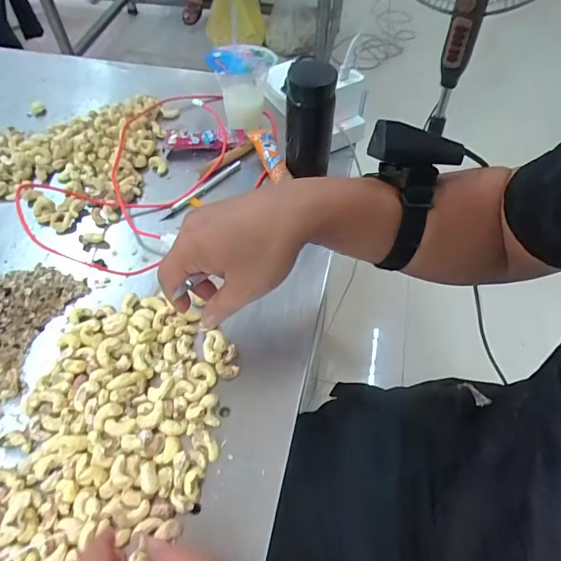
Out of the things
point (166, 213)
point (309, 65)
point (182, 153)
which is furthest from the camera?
point (182, 153)

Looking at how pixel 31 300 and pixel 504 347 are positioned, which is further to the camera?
pixel 504 347

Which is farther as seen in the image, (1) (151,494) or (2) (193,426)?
(2) (193,426)

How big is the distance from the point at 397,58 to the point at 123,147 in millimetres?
2341

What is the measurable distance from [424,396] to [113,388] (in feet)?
1.064

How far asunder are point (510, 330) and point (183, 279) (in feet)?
1.515

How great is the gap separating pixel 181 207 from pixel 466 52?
0.935 m

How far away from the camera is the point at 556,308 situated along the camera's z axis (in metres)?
0.543

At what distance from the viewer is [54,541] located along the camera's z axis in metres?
0.308

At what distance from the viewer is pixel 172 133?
1.918 ft

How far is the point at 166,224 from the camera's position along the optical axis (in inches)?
20.63

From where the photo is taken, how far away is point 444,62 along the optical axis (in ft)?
3.497

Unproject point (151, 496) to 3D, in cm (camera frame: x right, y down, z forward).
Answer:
(-10.4, 17.5, 33.0)

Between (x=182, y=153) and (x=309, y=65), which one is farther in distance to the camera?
(x=182, y=153)

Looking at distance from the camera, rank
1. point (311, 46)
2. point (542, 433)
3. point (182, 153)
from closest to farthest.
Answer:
point (542, 433) < point (182, 153) < point (311, 46)

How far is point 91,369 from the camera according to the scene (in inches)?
15.22

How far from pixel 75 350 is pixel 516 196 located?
1.383 feet

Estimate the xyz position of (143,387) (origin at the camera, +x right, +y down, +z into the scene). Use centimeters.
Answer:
(-12.8, 10.0, 38.5)

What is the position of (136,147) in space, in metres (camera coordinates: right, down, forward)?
(-0.199, -0.183, 0.578)

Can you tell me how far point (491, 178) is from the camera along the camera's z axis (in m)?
0.373

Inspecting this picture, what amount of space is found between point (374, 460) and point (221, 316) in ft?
0.710

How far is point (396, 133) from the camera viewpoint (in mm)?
332

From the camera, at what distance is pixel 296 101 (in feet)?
1.511
